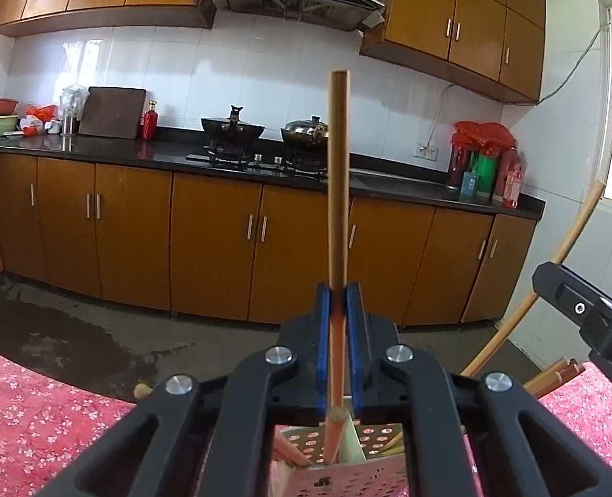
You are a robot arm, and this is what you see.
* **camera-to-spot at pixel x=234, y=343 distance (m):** 1.43
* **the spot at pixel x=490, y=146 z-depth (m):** 1.66
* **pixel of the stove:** x=259, y=159
